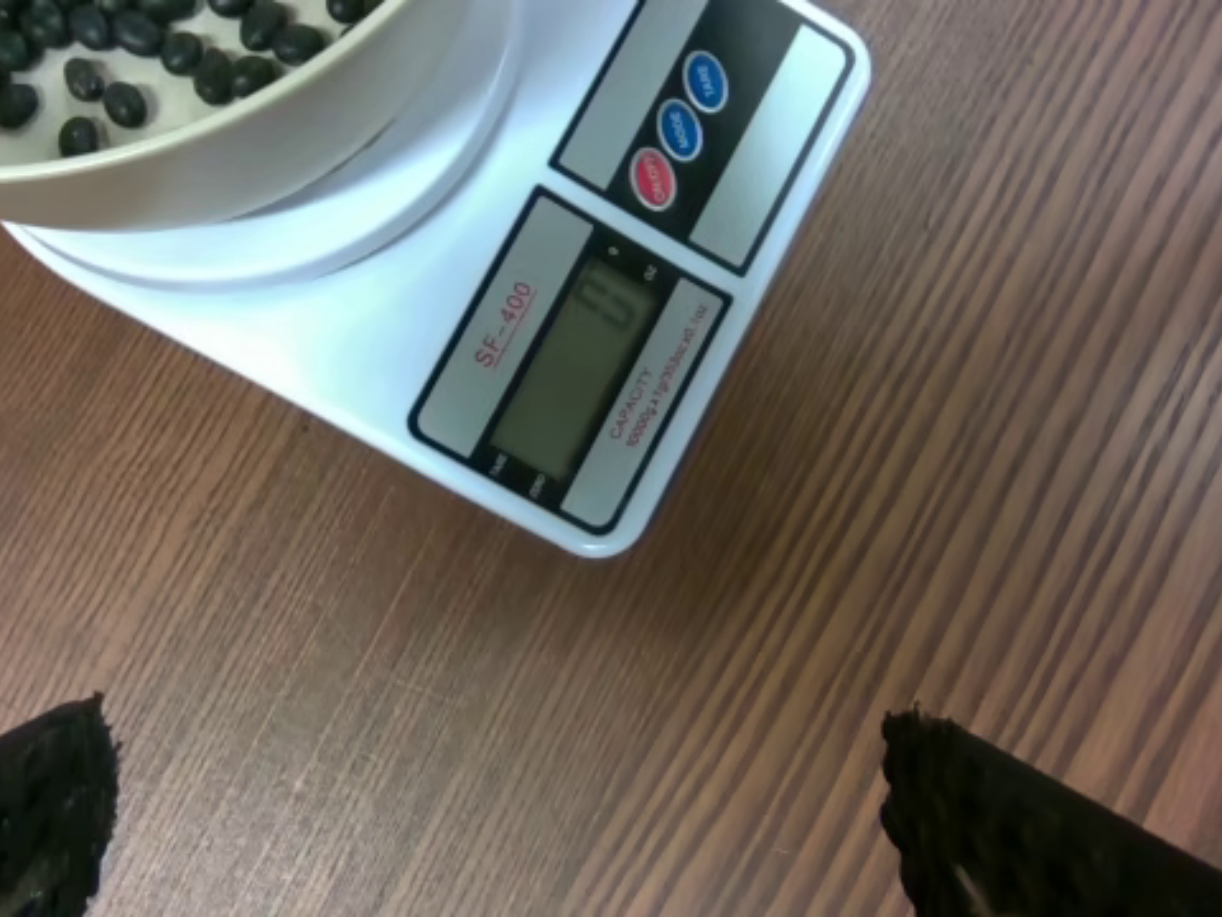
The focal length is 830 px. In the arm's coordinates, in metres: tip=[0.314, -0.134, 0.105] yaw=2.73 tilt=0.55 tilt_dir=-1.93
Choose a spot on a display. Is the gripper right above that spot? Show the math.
Display: pixel (548, 424)
Spot straight below the gripper: (528, 636)
Gap right in the picture ≈ 0.005 m
Gap up in the picture ≈ 0.053 m
Picture right, in the arm's axes = (cos(yaw), sin(yaw)) = (cos(2.73), sin(2.73)) = (-0.916, 0.400)
Picture up, in the arm's axes = (-sin(yaw), cos(yaw)) = (-0.400, -0.916)
Move = gap right × picture right + gap up × picture up = 0.005 × (-0.916, 0.400) + 0.053 × (-0.400, -0.916) = (-0.026, -0.047) m
Target = tip + move = (0.314, -0.134) + (-0.026, -0.047) = (0.288, -0.181) m
Length of the move = √((-0.026)² + (-0.047)²) = 0.054 m
Lined up (within 0.02 m)? 0.054 ≥ 0.02, so no
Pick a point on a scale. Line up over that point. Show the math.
Scale: pixel (492, 296)
Spot straight below the gripper: (528, 636)
Gap right in the picture ≈ -0.009 m
Gap up in the picture ≈ 0.082 m
Picture right, in the arm's axes = (cos(yaw), sin(yaw)) = (cos(2.73), sin(2.73)) = (-0.916, 0.400)
Picture up, in the arm's axes = (-sin(yaw), cos(yaw)) = (-0.400, -0.916)
Move = gap right × picture right + gap up × picture up = -0.009 × (-0.916, 0.400) + 0.082 × (-0.400, -0.916) = (-0.025, -0.079) m
Target = tip + move = (0.314, -0.134) + (-0.025, -0.079) = (0.289, -0.213) m
Length of the move = √((-0.025)² + (-0.079)²) = 0.083 m
Already lined up (within 0.02 m)? 0.083 ≥ 0.02, so no
